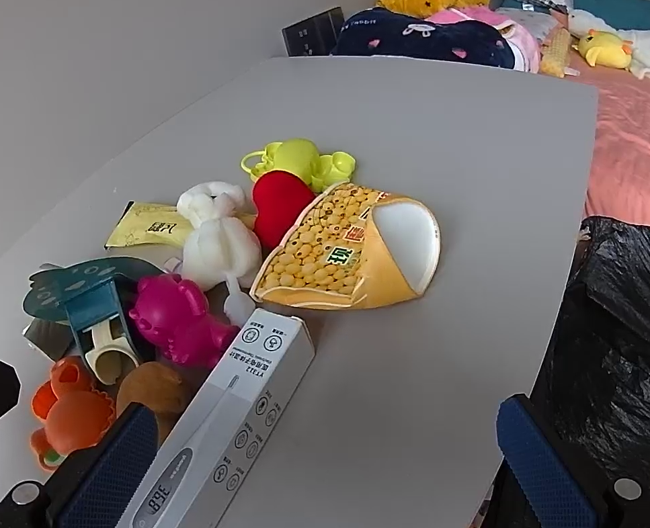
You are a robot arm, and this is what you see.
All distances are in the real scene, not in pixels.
dist the point at 5,305 to the point at 192,497 - 0.294 meters
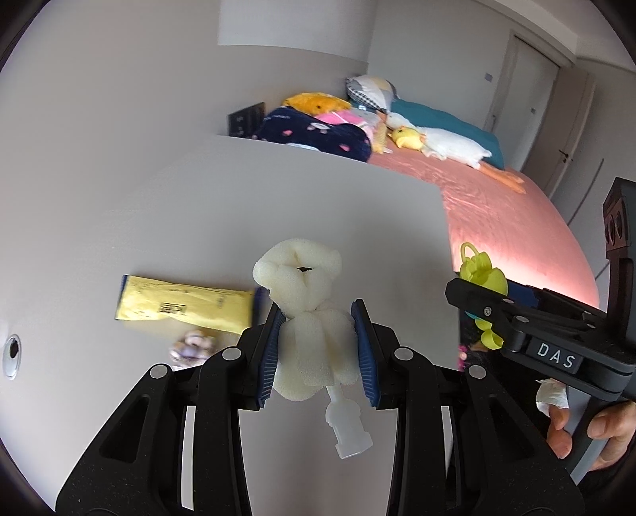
dist the point at 235,224 to the point at 515,137 - 4.476 meters
